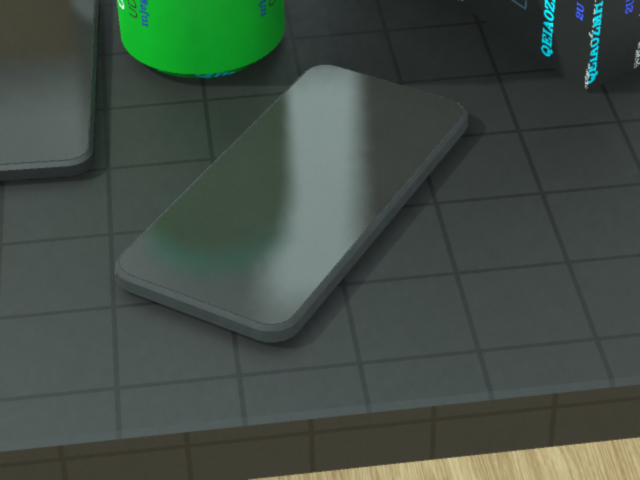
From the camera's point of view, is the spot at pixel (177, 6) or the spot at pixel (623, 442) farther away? the spot at pixel (623, 442)
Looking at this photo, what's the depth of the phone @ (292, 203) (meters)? 0.61 m
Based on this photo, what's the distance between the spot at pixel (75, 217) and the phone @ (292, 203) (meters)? 0.08 m
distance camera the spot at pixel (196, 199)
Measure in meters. 0.61 m
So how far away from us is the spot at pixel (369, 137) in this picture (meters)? 0.64 m
